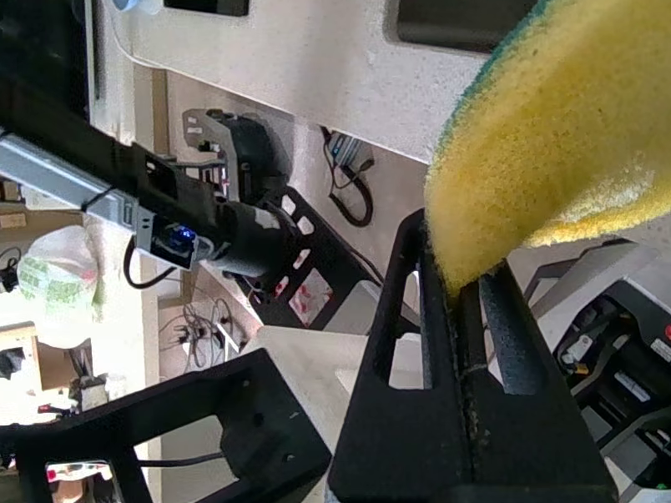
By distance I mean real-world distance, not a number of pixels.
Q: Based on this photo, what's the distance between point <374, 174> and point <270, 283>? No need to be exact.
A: 1.3 metres
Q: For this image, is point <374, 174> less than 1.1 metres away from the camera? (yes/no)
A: no
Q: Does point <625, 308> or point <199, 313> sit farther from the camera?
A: point <199, 313>
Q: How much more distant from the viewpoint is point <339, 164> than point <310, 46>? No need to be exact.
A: 1.4 metres
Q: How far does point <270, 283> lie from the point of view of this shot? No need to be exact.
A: 0.7 metres
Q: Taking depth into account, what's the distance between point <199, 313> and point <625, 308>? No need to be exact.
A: 2.8 metres
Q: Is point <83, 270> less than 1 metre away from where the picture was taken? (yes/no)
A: no
